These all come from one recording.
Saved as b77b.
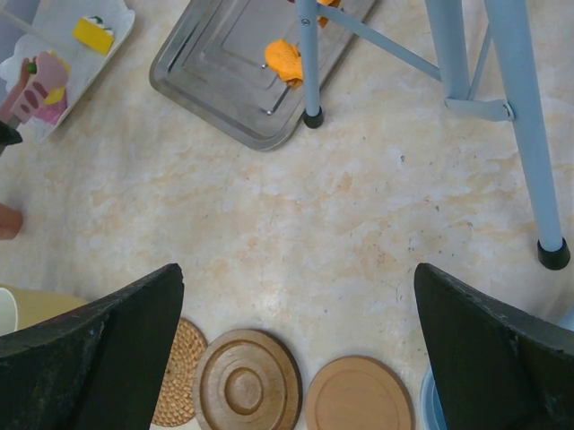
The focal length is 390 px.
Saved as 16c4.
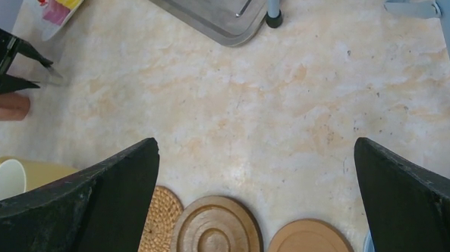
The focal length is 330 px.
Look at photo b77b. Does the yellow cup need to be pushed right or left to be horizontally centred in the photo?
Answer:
right
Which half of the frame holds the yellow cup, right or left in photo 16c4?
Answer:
left
